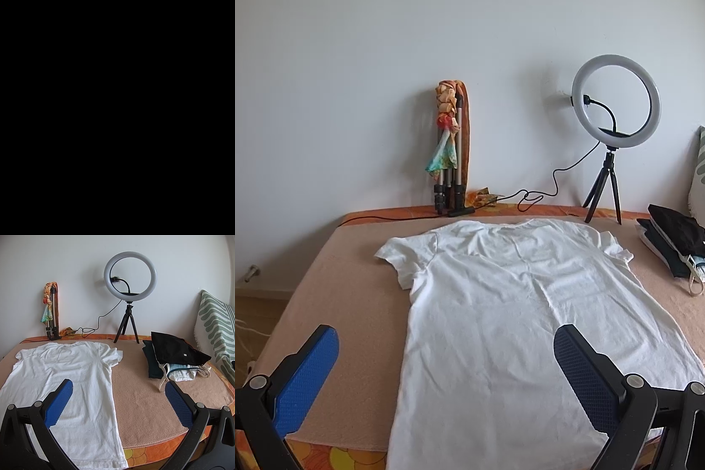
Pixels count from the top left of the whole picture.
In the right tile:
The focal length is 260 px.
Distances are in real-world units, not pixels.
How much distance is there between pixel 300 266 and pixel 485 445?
2.533ft

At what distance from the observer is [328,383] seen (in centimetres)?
22.0

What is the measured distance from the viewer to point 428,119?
0.57 metres

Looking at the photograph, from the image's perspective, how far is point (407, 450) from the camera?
0.17 m

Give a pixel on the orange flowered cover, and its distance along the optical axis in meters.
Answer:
[342, 461], 0.146 meters

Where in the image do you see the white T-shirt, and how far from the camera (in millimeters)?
(494, 309), 337 millimeters

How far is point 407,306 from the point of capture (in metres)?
0.34

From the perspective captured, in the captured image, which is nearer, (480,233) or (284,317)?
(284,317)

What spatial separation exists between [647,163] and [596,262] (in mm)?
497

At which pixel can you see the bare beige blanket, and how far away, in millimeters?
(351,292), 358 millimeters

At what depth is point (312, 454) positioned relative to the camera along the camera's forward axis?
14.2 centimetres

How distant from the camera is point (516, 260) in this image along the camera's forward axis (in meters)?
0.44

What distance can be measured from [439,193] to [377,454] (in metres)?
0.53

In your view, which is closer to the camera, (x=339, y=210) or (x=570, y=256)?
(x=570, y=256)

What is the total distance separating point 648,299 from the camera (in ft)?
1.13

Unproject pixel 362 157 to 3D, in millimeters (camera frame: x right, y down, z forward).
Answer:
(-264, -198, 588)

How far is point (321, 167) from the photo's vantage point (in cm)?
58.1

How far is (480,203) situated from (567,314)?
0.39m

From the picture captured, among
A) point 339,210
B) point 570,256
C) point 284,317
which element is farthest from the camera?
point 339,210

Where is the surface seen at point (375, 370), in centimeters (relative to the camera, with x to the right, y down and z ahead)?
(-10.3, 15.0, 24.5)
